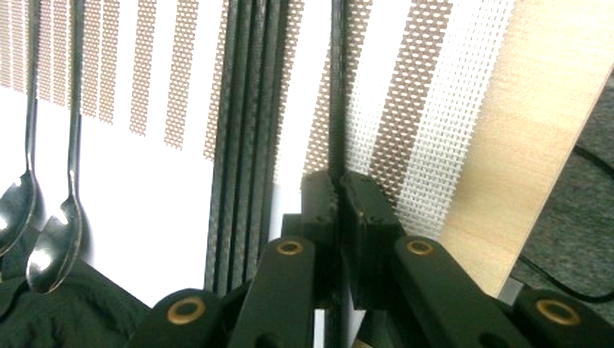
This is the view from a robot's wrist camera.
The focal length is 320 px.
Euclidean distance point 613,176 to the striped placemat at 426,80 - 0.713 metres
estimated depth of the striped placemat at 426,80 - 0.093 metres
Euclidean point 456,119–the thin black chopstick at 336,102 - 0.037 metres
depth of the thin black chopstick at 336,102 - 0.103 metres
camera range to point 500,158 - 0.104 metres
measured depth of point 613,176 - 0.572 metres
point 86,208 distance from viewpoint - 0.169 metres
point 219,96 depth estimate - 0.124 metres
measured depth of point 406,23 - 0.093 metres
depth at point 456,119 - 0.091 metres
